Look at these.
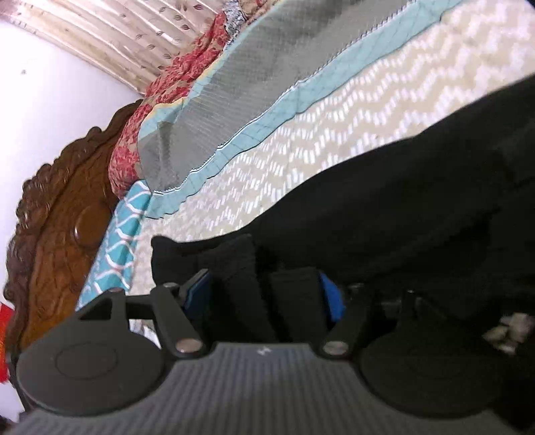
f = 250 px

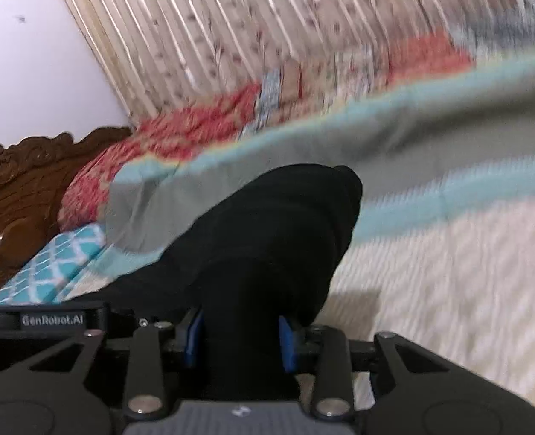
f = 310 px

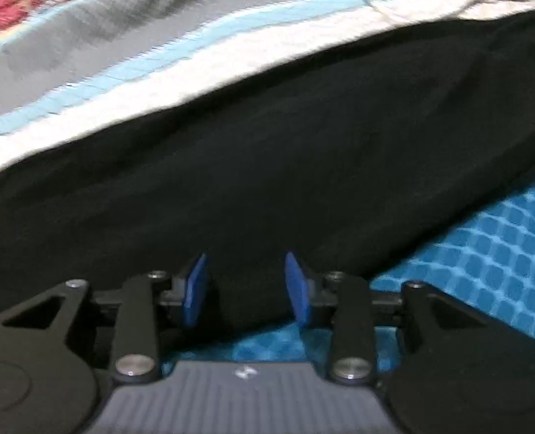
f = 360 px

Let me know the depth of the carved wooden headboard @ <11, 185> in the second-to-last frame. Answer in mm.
804

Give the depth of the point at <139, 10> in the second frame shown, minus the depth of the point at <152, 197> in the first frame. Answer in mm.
376

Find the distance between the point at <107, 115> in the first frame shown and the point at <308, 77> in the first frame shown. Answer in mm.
1189

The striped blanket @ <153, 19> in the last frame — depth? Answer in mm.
544

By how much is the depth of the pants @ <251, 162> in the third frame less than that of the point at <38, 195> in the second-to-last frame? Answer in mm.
681

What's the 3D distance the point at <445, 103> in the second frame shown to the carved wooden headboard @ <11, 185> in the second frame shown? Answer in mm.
1237

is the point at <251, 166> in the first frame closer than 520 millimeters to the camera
Yes

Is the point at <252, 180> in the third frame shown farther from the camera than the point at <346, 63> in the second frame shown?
No

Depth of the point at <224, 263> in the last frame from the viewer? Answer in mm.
154

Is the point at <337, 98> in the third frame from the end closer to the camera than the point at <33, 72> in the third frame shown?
Yes

